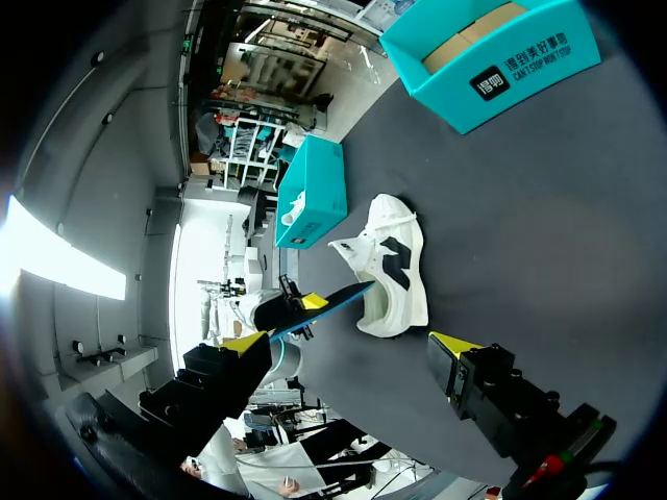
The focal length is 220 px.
* **line length the point at (417, 341) to the point at (266, 256) (inches):** 69.6
* **the point at (301, 96) observed depth (inches):** 117.9
* **depth at the point at (386, 294) (inches):** 15.6
* **the point at (503, 118) to the point at (241, 357) straight line (inches):** 17.2
* **closer to viewer the point at (266, 256) vs the point at (503, 118):** point at (503, 118)
